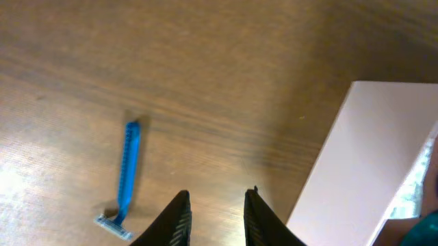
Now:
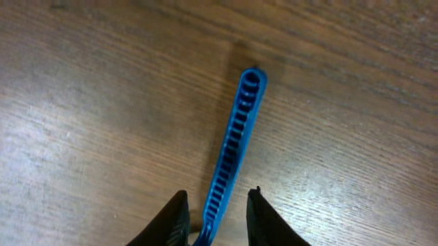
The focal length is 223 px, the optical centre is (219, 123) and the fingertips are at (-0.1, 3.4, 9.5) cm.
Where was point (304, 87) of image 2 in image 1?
[161, 128]
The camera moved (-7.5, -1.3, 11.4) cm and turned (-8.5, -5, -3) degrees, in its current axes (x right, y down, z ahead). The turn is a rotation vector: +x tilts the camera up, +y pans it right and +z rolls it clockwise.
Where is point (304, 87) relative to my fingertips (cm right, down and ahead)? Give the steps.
Same point in image 1: (161, 128)
Lens distortion: small
Without the rotation = (161, 128) rotated by (8.5, 5, 3) degrees = (182, 92)
Disparity in x = 182 - 304 = -122 px
Pixels from centre = 182 - 219 = -37 px
Depth = (focal length * move right - pixels from centre * move ahead) / disparity = (223 * (-7.5) - (-37) * 11.4) / (-122) = (-1672.5 - (-421.8)) / (-122) = -1250.7 / (-122) = 10.3 cm
Right of the camera = (x - centre x) * depth / focal length = (304 - 219) * 10.3 / 223 = 3.9 cm
Down from the camera = (y - centre y) * depth / focal length = (87 - 123) * 10.3 / 223 = -1.7 cm
From the fingertips = (right, down, depth) - fingertips = (3.9, -1.7, 10.3) - (-0.1, 3.4, 9.5) = (4.0, -5.1, 0.8) cm
Between the fingers? no
